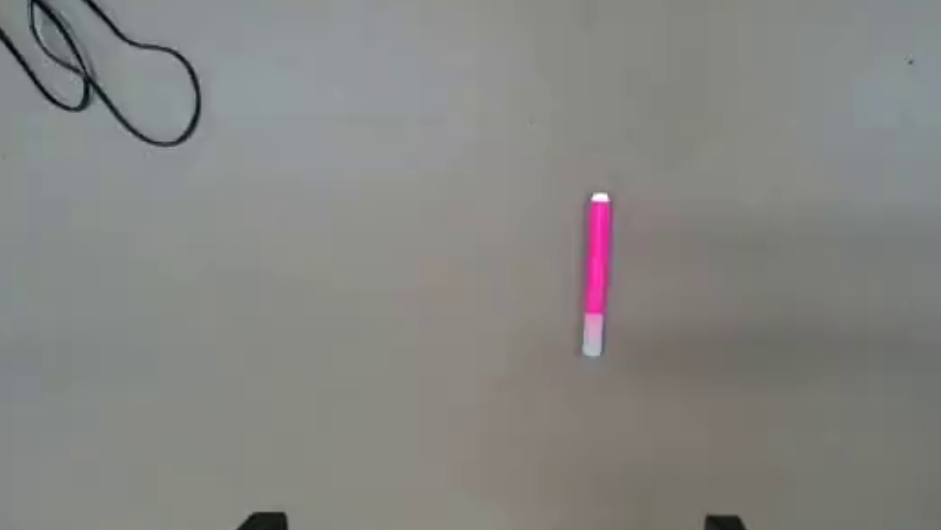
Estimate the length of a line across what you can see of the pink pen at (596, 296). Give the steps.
Actual span ~ 13.5 cm
Edge pixels: (594, 356), (601, 193)
Apparent span = sqrt((601 - 594)**2 + (356 - 193)**2) = 163 px
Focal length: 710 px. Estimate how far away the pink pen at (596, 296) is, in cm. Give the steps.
Distance = focal length * actual span / apparent span = 710 * 13.5 / 163 = 58.8 cm
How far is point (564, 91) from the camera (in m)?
0.56
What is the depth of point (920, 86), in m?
0.55
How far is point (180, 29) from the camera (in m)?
0.55
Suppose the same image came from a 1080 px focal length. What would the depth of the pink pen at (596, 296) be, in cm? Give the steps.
Distance = focal length * actual span / apparent span = 1080 * 13.5 / 163 = 89.4 cm
